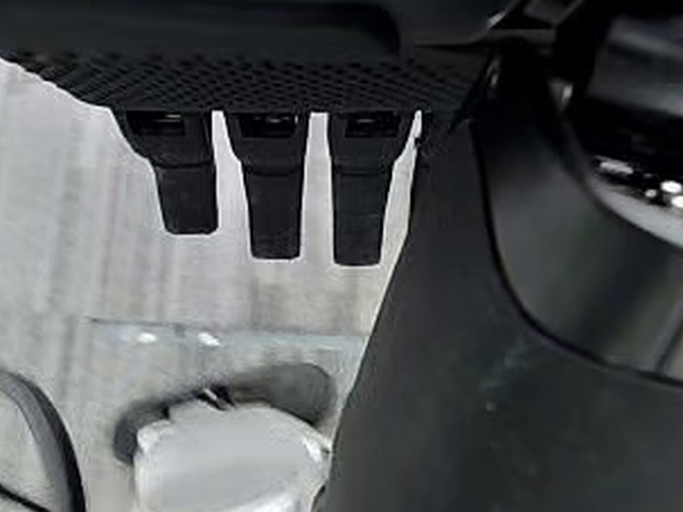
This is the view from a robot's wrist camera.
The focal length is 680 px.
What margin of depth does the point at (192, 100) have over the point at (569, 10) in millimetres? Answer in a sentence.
From the camera, the point at (192, 100) is more distant than the point at (569, 10) by 32 mm.

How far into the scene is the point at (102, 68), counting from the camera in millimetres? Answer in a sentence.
The distance from the camera to the point at (102, 68) is 82 mm.

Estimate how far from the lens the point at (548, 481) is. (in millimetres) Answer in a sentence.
The point at (548, 481) has a depth from the camera of 69 mm.

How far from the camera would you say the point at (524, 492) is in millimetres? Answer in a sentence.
Along the camera's viewing axis, the point at (524, 492) is 71 mm out.

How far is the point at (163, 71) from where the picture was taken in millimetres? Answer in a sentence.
From the lens, the point at (163, 71) is about 82 mm away.

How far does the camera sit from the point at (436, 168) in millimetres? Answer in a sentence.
From the lens, the point at (436, 168) is about 70 mm away.

